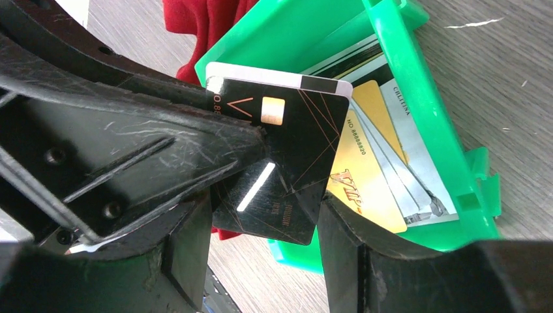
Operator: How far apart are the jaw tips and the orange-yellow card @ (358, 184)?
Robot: 7.3 cm
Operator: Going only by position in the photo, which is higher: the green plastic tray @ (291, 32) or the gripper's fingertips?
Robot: the green plastic tray @ (291, 32)
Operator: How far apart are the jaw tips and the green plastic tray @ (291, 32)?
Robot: 9.8 cm
